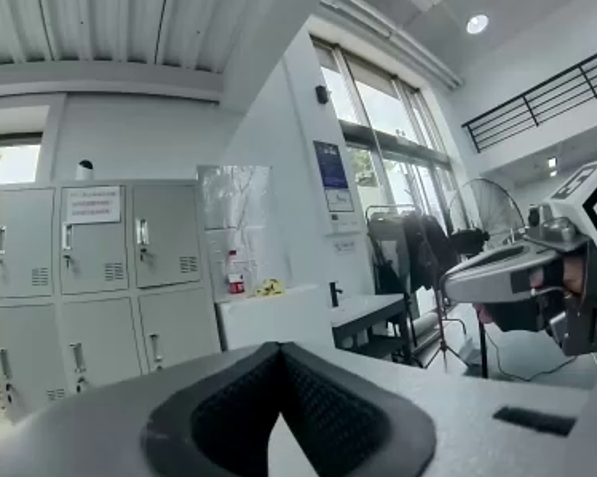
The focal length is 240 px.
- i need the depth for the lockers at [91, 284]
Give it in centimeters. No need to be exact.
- About 71 centimeters
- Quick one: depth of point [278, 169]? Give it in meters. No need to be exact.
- About 1.81 meters
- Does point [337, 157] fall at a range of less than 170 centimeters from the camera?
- No
